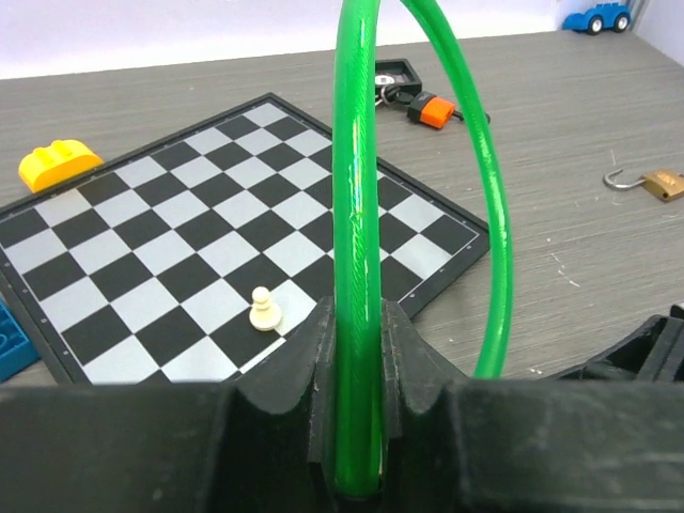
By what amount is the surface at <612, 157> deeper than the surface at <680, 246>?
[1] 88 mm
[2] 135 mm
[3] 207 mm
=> [1]
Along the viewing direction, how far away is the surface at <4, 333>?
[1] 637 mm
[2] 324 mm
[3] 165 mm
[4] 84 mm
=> [2]
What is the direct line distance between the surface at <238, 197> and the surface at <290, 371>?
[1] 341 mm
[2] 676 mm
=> [1]
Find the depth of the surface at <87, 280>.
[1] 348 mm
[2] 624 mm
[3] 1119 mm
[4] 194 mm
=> [1]
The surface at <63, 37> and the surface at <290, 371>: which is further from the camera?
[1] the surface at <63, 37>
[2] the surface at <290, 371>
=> [1]
